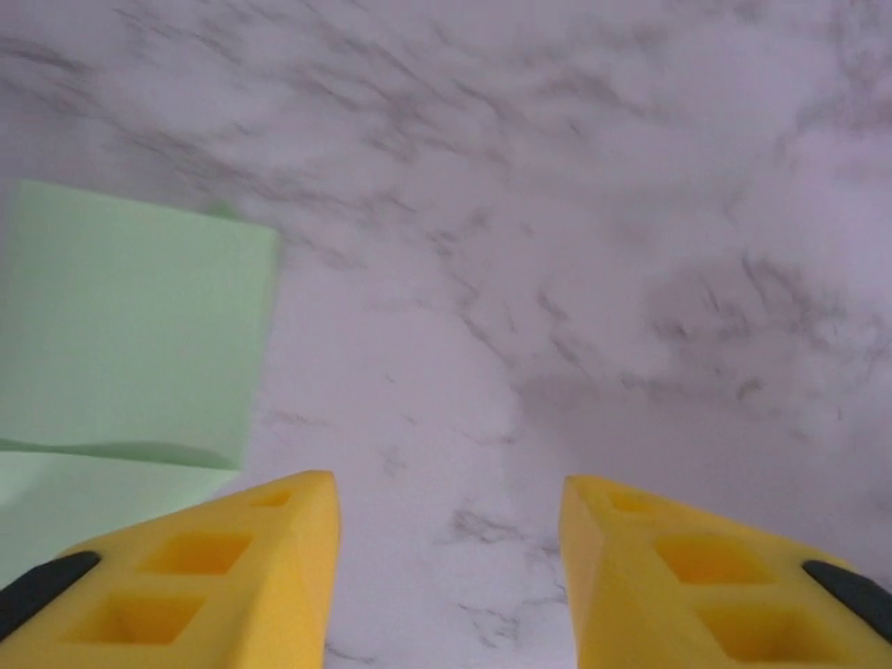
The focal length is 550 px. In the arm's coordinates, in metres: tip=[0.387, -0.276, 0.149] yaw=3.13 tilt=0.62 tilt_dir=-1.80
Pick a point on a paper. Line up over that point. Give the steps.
Paper: at (134, 303)
Where the gripper would land: (402, 429)
Error right in the image ≈ -0.113 m
Error up in the image ≈ 0.053 m
Image right, in the arm's axes = (cos(yaw), sin(yaw)) = (cos(3.13), sin(3.13)) = (-1.000, 0.012)
Image up, in the arm's axes = (-sin(yaw), cos(yaw)) = (-0.012, -1.000)
Move = error right × image right + error up × image up = -0.113 × (-1.000, 0.012) + 0.053 × (-0.012, -1.000) = (0.112, -0.054) m
Goal = tip + move = (0.387, -0.276) + (0.112, -0.054) = (0.499, -0.330) m
Distance to move = √(0.112² + (-0.054)²) = 0.124 m
Lined up to begin with (within 0.02 m)? 0.124 ≥ 0.02, so no
